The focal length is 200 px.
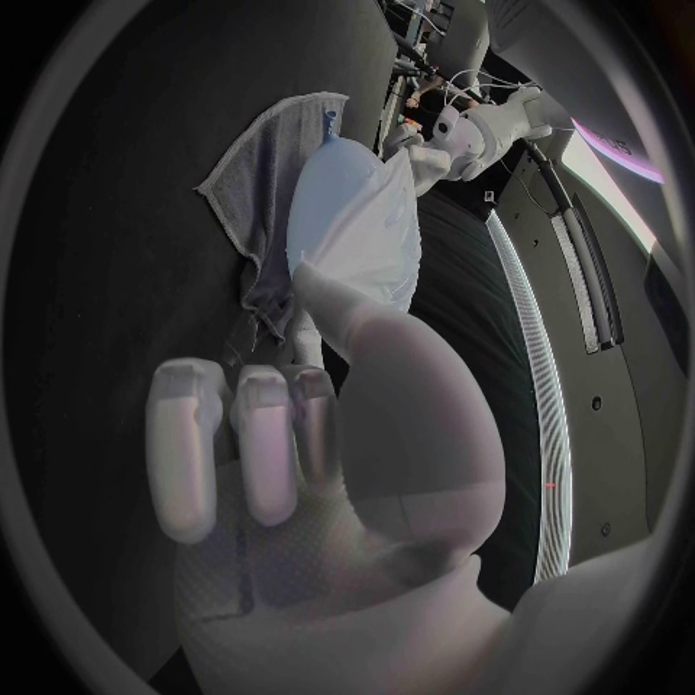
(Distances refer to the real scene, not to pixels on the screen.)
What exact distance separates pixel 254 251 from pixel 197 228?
2.37 inches

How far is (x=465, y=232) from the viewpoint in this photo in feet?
5.229

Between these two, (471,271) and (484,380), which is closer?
(484,380)

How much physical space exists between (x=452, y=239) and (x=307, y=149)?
1708 millimetres

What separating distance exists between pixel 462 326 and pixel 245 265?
49.42 inches

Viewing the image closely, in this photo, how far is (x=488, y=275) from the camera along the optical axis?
4.653ft

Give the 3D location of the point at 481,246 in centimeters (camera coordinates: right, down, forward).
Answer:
(142.5, -82.1, 158.9)

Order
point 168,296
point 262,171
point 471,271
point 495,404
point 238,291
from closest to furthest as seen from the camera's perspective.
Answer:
point 168,296 < point 262,171 < point 238,291 < point 495,404 < point 471,271

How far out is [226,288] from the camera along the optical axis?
6.37 inches

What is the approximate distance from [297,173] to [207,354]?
194 millimetres

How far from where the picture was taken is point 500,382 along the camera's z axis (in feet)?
3.344

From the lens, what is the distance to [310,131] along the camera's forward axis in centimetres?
18.1

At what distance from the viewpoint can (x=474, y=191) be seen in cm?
175.5

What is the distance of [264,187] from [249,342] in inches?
5.89

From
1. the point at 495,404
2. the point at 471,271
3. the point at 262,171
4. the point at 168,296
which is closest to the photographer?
the point at 168,296

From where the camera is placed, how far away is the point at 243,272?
17.2 cm

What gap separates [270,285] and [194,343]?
4.09 inches

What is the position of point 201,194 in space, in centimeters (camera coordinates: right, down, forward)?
(-9.7, -8.5, 9.8)

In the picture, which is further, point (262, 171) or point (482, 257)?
point (482, 257)

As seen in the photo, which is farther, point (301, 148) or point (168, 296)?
point (301, 148)

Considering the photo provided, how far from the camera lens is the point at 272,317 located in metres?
0.248

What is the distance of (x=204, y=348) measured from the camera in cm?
15.5

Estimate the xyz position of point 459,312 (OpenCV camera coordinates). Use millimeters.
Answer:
(770, -183, 1129)
